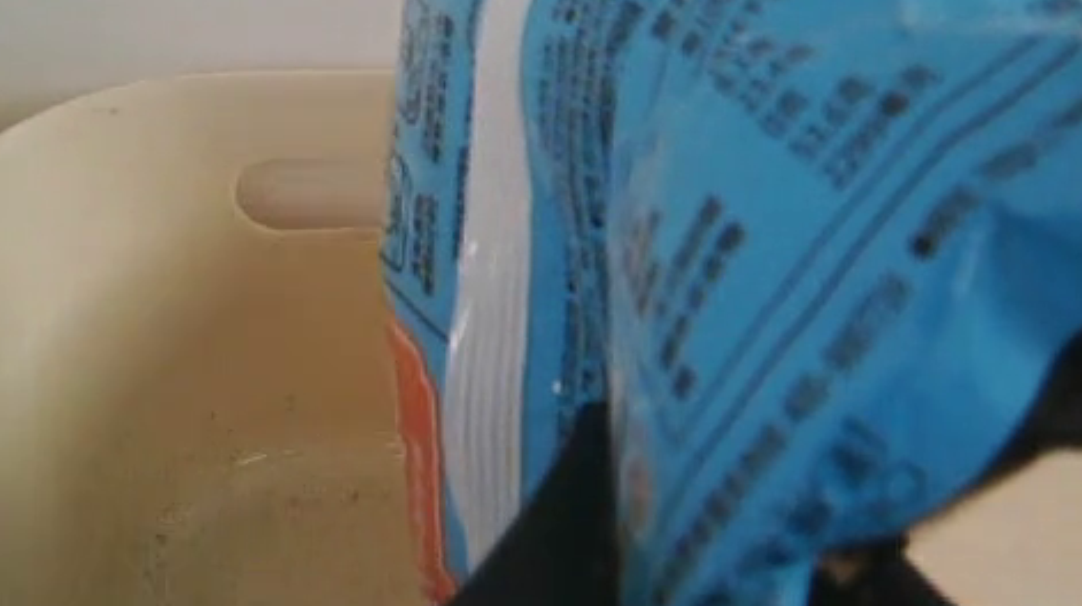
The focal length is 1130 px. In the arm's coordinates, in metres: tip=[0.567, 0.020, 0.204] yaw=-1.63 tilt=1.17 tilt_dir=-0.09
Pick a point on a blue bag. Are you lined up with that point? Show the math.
Blue bag: pixel (828, 205)
Where the gripper would land if lowered vertically: (680, 480)
Error right in the picture ≈ 0.004 m
Error up in the picture ≈ -0.015 m (measured parallel to the ground, though from here the point appears above the landing spot)
Picture right, in the arm's axes = (cos(yaw), sin(yaw)) = (cos(-1.63), sin(-1.63)) = (-0.059, -0.998)
Picture up, in the arm's axes = (-sin(yaw), cos(yaw)) = (0.998, -0.059)
Move = error right * picture right + error up * picture up = 0.004 * (-0.059, -0.998) + (-0.015) * (0.998, -0.059) = (-0.015, -0.003) m
Target = tip + move = (0.567, 0.020) + (-0.015, -0.003) = (0.552, 0.017) m
Length of the move = sqrt((-0.015)^2 + (-0.003)^2) = 0.015 m
Lined up (within 0.02 m)? 0.015 < 0.02, so yes
